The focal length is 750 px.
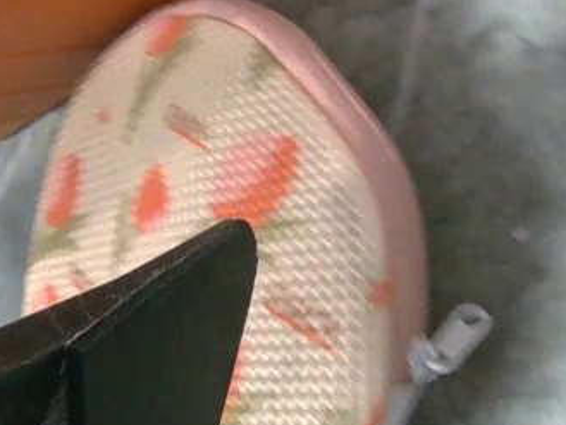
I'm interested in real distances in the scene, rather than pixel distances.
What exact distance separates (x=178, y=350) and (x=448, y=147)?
0.107 m

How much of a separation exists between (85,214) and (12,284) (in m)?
0.188

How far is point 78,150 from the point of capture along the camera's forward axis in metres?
0.248

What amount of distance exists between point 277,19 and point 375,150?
0.044 meters

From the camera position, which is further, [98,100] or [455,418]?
[98,100]

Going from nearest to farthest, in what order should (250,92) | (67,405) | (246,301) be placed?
(67,405) → (246,301) → (250,92)

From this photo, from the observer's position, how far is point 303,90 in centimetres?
16.8

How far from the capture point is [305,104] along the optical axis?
6.61 inches

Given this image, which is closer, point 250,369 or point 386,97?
point 250,369

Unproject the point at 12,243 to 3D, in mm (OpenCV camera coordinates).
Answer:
(-129, 14, 412)

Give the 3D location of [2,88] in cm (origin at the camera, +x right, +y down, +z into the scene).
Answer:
(-9.6, -4.5, 28.9)

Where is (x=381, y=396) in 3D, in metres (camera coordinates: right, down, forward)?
(0.021, 0.038, 0.159)

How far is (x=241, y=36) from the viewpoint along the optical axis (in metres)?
0.184

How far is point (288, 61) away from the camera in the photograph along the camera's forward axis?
172 mm

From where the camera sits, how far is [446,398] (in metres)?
0.207

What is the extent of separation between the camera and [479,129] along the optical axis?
191 mm

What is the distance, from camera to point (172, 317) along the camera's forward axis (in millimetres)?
117

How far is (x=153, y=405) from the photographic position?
11.1 centimetres

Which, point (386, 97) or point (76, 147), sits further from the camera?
point (76, 147)

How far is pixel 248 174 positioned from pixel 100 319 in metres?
0.087

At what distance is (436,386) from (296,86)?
0.095m

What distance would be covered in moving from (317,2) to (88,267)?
105 mm

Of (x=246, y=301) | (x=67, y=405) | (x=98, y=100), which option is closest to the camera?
(x=67, y=405)
